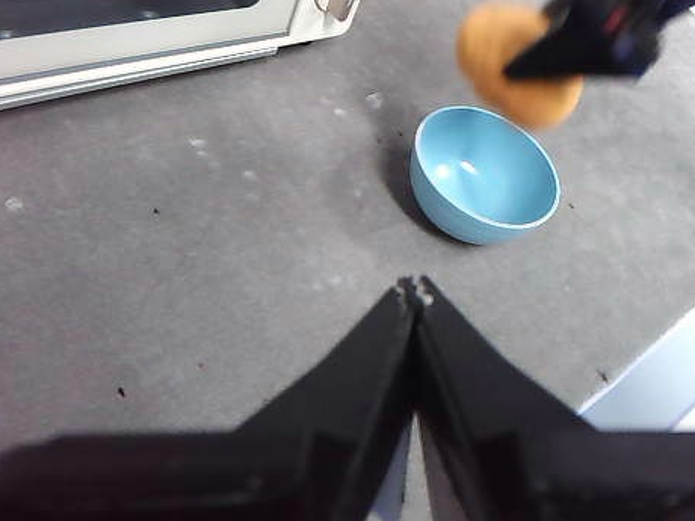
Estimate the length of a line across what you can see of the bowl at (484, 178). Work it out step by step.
Actual span ≈ 11.7 cm
Edge pixels: (423, 120), (531, 228)
Apparent span = √((531 − 423)² + (228 − 120)²) = 153 px
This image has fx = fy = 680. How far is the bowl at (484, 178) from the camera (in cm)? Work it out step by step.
Distance from the camera = focal length × actual span / apparent span = 680 × 11.7 / 153 = 52.0 cm
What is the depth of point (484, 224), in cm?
48.4
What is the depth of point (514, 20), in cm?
40.7
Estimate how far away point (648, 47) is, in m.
0.374
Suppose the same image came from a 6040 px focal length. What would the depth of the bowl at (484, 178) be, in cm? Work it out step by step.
Distance from the camera = focal length × actual span / apparent span = 6040 × 11.7 / 153 = 461.9 cm
